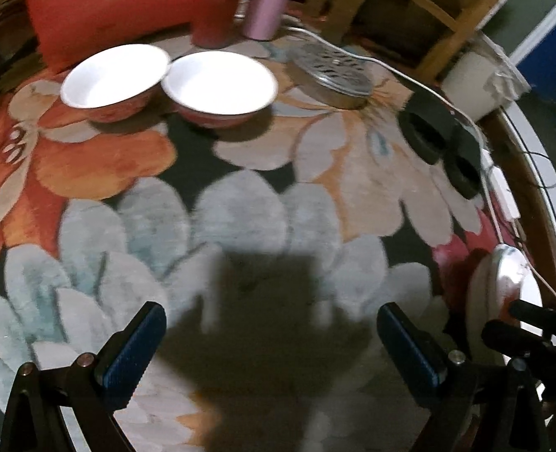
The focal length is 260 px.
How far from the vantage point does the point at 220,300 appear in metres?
0.184

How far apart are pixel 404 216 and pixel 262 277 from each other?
19.1 cm

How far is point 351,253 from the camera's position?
0.235 metres

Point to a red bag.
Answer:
[109,1]

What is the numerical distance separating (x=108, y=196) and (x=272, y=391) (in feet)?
0.687

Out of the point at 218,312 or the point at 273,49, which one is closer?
the point at 218,312

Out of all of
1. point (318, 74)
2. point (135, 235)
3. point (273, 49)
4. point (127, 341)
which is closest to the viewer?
point (127, 341)

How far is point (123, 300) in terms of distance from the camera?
0.160 meters

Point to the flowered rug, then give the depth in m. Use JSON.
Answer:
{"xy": [234, 213], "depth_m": 0.215}

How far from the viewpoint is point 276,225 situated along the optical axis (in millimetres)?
223

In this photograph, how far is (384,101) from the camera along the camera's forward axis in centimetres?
38.0

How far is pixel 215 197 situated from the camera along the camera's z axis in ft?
0.705

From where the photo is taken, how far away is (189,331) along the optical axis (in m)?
0.168

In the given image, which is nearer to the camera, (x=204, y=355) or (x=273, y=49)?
(x=204, y=355)

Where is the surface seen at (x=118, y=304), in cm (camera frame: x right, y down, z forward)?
(-11.8, 5.8, 15.7)

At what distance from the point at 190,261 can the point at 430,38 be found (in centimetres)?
86.7

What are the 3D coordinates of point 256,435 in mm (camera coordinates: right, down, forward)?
(-16, 161, 148)

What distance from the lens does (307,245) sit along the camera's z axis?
0.224m

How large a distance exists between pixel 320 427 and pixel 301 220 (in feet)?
0.613
